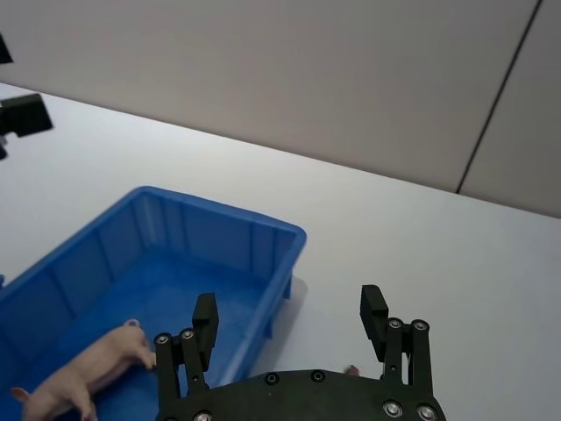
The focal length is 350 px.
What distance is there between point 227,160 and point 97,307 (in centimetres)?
29.0

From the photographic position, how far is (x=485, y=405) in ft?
0.851

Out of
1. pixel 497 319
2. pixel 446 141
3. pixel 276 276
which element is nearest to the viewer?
pixel 276 276

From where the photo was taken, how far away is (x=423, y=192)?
1.599 feet

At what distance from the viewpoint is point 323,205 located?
454mm

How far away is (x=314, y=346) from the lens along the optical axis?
11.51 inches

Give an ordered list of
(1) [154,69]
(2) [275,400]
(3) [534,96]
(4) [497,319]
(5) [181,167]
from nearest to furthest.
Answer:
(2) [275,400] < (4) [497,319] < (3) [534,96] < (5) [181,167] < (1) [154,69]

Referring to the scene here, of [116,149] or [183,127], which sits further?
[183,127]

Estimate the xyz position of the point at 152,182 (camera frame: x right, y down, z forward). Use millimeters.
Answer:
(-173, -39, 474)

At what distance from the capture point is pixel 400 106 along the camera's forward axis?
0.464 metres

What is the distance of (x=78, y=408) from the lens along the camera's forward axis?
224 mm

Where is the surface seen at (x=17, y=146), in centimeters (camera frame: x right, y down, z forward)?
(-40.4, -9.9, 52.7)

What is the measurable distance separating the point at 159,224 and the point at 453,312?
0.302 meters

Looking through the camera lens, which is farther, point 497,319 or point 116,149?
point 116,149

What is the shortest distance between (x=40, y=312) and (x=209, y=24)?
432mm

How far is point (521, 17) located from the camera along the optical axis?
367 millimetres

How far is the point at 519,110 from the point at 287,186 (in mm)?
300

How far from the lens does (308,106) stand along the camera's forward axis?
0.514 metres

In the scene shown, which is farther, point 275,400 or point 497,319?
point 497,319

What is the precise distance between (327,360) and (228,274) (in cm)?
12.5

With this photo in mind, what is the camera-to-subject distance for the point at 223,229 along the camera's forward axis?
328mm

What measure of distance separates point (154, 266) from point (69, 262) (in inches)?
3.39

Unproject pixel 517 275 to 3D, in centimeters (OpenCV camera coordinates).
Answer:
(25.8, 7.0, 37.0)
